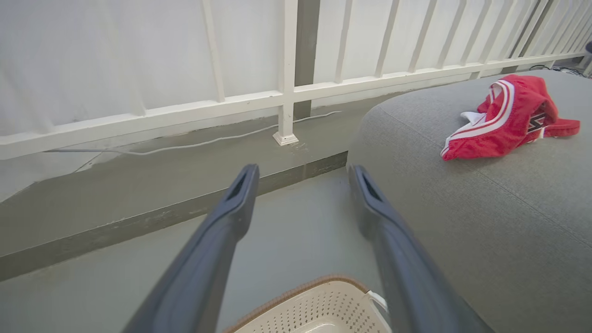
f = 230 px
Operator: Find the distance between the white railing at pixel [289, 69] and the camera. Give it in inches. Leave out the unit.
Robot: 26
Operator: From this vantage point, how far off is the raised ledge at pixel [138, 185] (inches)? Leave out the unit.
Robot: 24
